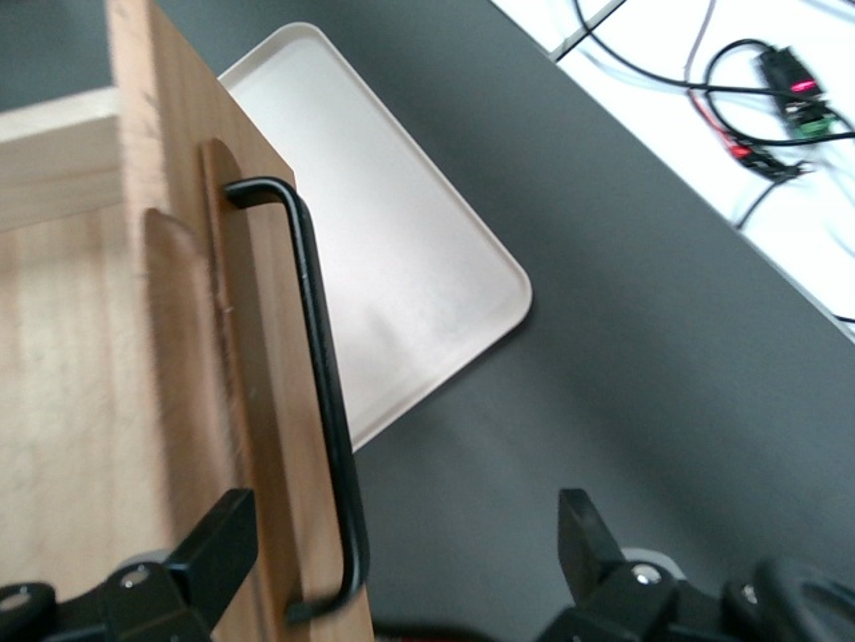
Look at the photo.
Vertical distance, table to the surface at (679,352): 0 cm
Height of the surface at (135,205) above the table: 32 cm
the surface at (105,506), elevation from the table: 23 cm
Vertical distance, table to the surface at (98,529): 23 cm
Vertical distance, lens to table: 46 cm
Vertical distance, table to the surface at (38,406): 23 cm
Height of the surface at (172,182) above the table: 32 cm
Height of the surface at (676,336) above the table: 0 cm
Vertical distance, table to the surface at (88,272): 23 cm
